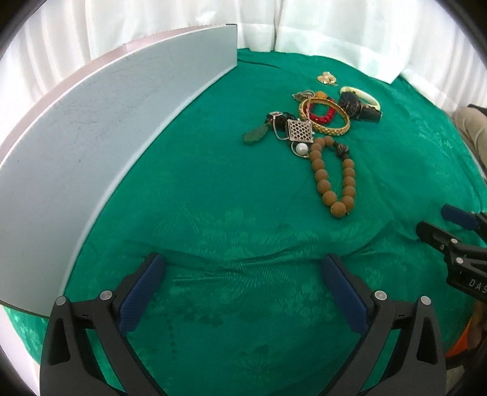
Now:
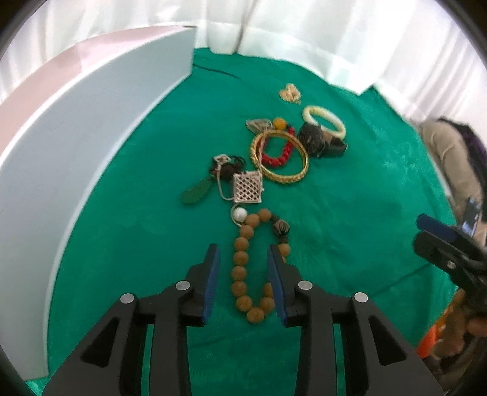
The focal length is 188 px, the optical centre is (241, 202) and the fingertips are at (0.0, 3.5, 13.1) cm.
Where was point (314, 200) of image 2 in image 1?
[359, 149]
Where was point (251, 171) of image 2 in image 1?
[301, 121]
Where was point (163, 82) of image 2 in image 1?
[213, 68]
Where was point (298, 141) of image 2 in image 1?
[339, 106]
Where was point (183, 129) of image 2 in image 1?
[237, 99]
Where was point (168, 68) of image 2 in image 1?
[216, 56]
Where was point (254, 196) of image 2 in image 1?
[306, 137]
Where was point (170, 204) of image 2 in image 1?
[231, 144]
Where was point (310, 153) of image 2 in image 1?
[350, 116]
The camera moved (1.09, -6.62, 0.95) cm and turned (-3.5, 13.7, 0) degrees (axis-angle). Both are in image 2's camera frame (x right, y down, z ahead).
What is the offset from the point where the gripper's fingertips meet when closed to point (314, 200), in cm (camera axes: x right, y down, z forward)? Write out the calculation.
Same point in image 1: (359, 149)
Lens distortion: too large to triangulate
Depth by eye ≈ 17.9 cm
Right of the camera ≈ 7.4 cm
Down from the camera ≈ -0.2 cm
From the fingertips = (right, down, depth) − fingertips = (7.4, -0.2, 17.9) − (0.0, 3.5, 13.1) = (7.4, -3.7, 4.8) cm
Between the fingers? no
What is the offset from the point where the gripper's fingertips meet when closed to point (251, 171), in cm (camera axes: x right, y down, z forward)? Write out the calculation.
Same point in image 1: (301, 121)
Lens distortion: too large to triangulate
Depth by eye ≈ 16.8 cm
Right of the camera = (x − centre x) × depth ÷ focal length = (251 − 241) × 16.8 ÷ 188 = 0.9 cm
Down from the camera = (y − centre y) × depth ÷ focal length = (171 − 202) × 16.8 ÷ 188 = -2.8 cm
From the fingertips = (right, down, depth) − fingertips = (0.9, -2.8, 16.8) − (0.0, 3.5, 13.1) = (0.9, -6.3, 3.7) cm
Between the fingers? no
